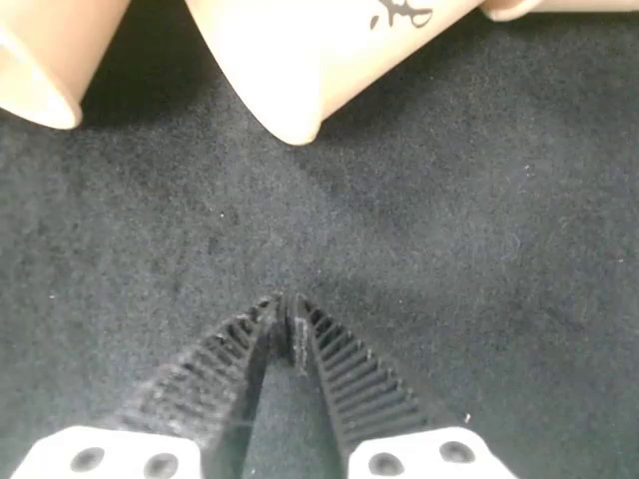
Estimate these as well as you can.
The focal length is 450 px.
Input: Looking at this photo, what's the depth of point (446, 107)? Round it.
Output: Around 17 centimetres.
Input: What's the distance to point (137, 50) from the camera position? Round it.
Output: Close to 16 centimetres.
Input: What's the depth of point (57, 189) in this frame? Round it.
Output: Depth: 16 centimetres.
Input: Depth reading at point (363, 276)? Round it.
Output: Point (363, 276) sits about 16 centimetres away.
